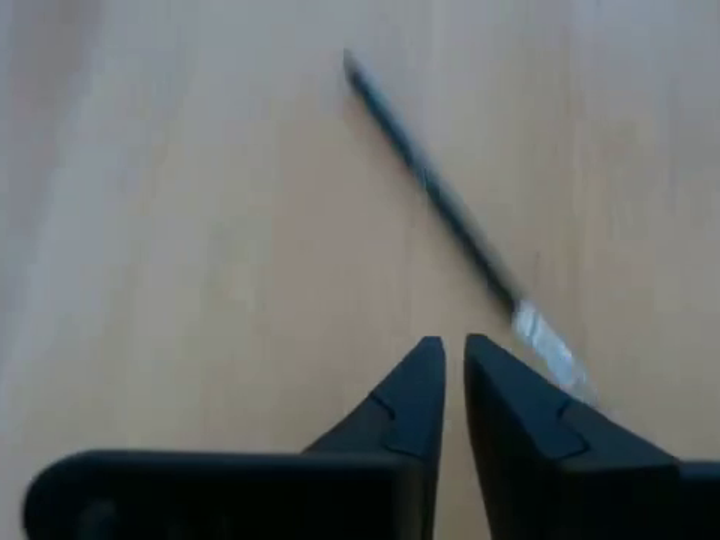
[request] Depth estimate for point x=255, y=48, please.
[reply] 18.1 cm.
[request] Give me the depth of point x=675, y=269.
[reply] 12.8 cm.
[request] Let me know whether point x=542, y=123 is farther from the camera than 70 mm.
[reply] Yes.
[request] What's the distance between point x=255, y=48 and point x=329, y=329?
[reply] 10.9 cm.
